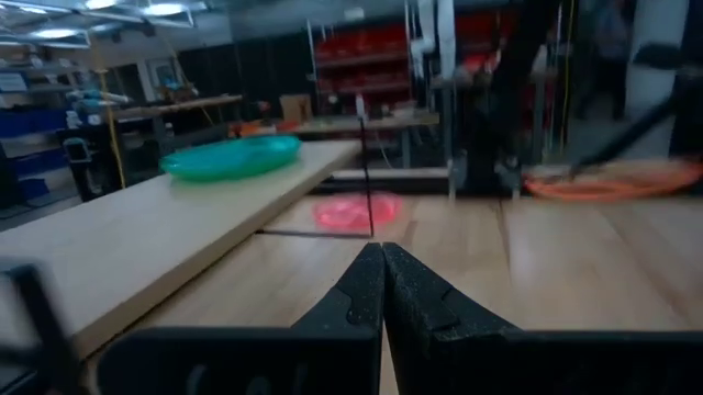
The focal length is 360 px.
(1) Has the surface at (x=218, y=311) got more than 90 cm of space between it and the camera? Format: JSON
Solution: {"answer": false}
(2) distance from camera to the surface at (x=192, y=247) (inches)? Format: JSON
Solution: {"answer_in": 8.4}
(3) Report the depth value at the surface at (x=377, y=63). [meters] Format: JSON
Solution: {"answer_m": 3.423}
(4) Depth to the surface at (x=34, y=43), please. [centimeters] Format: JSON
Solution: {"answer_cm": 385.3}
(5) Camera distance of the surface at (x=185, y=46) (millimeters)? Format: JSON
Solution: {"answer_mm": 4128}
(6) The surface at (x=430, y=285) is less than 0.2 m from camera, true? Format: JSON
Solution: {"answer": true}
